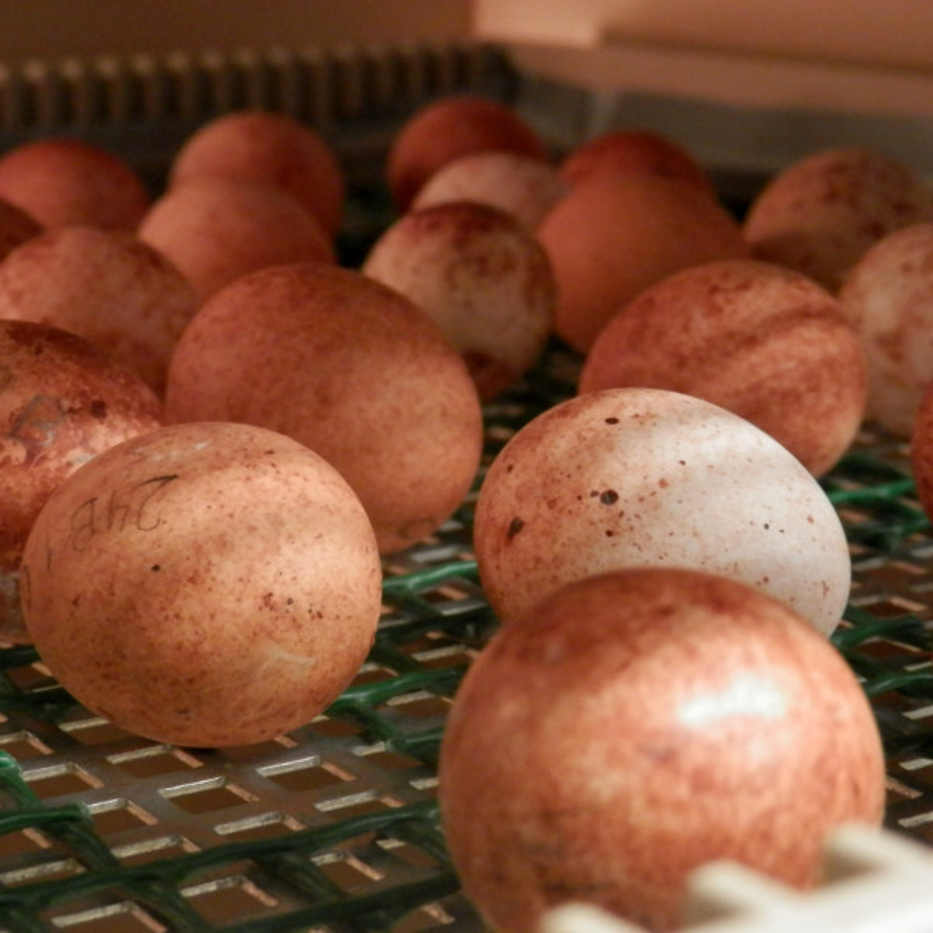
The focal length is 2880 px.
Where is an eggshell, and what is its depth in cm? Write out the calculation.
Pixel: (655, 504)
Endpoints: (481, 485), (842, 526)
Span in the image = √((842 − 481)² + (526 − 485)²) = 363 px
True span ≈ 3.3 cm
Depth = focal length × true span ÷ span in the image = 2880 × 3.3 ÷ 363 = 26.2 cm
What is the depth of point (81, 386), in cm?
27.8
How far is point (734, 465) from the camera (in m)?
0.263
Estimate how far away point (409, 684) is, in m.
0.264
